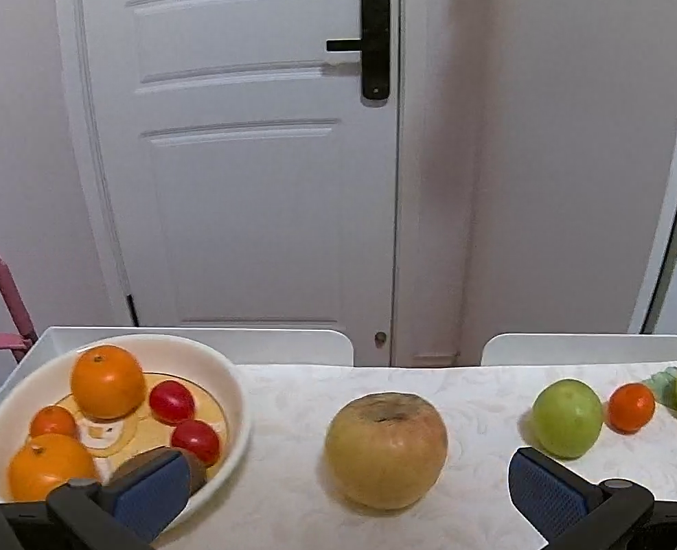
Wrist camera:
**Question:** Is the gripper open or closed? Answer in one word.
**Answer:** Open

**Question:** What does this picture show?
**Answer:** A robot gripper's view of a white-covered table with a bowl of fruit on the left, a large yellowish apple in the middle, and a round green fruit and a small orange-red one on the right, in front of a white door.

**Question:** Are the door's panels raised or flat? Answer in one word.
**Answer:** Raised

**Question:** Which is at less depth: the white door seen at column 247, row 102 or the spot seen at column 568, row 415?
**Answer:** The spot seen at column 568, row 415

